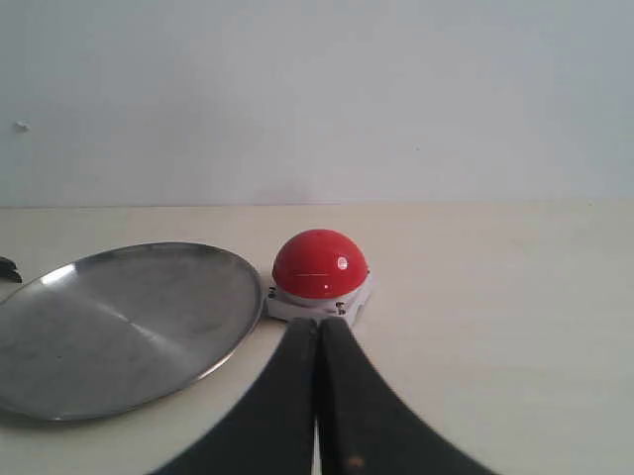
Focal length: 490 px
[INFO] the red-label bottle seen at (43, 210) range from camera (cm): not visible
